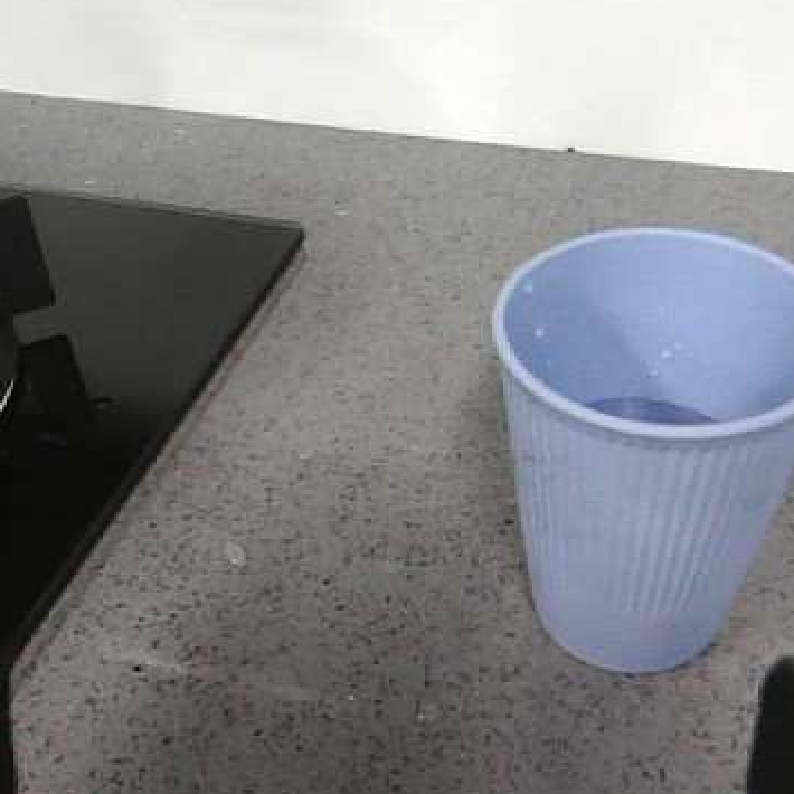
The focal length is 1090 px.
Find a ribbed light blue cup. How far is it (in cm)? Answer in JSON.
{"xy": [674, 356], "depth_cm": 30.7}
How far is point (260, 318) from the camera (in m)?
0.455
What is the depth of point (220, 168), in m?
0.544
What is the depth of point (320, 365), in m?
0.429
